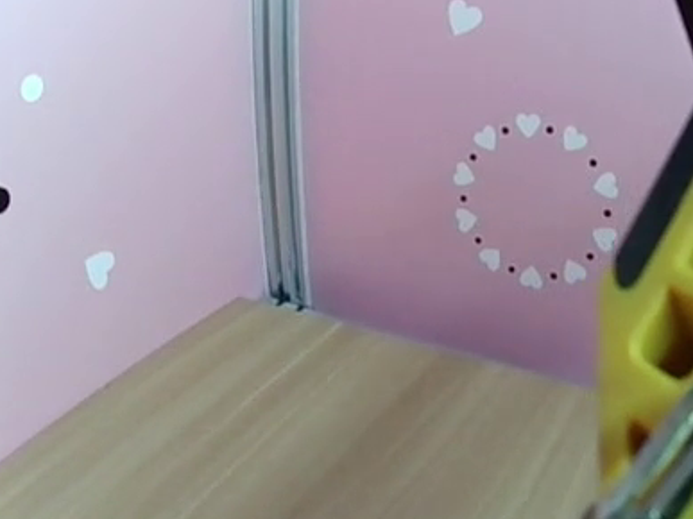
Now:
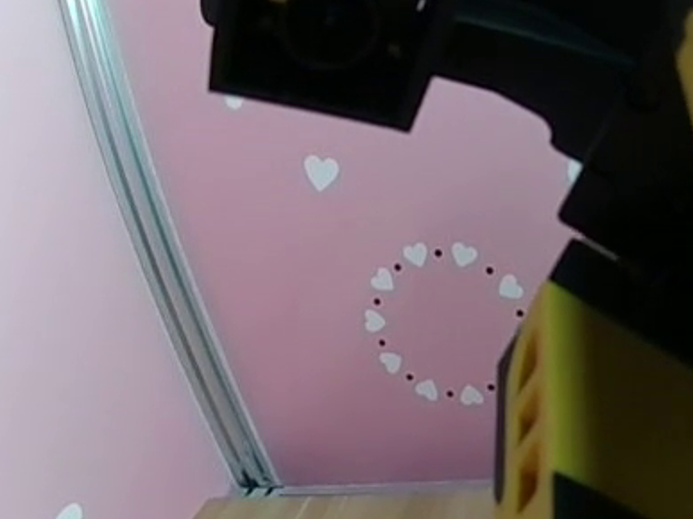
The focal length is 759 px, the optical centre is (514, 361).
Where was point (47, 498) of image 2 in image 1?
[84, 237]
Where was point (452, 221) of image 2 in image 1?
[573, 103]
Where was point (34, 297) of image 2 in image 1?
[143, 43]
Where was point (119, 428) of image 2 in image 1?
[177, 196]
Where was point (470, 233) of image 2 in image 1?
[586, 121]
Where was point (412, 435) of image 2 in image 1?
[459, 299]
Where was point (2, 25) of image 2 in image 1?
out of view
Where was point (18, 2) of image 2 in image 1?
out of view
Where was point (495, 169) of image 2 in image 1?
[633, 69]
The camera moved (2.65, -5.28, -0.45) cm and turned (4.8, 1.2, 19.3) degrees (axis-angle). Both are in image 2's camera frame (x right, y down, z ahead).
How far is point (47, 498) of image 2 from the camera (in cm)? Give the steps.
Match in image 1: (84, 237)
Lens distortion: too large to triangulate
Depth: about 58.0 cm
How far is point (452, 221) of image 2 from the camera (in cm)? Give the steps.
Match in image 1: (573, 103)
Lens distortion: too large to triangulate
Depth: about 66.9 cm
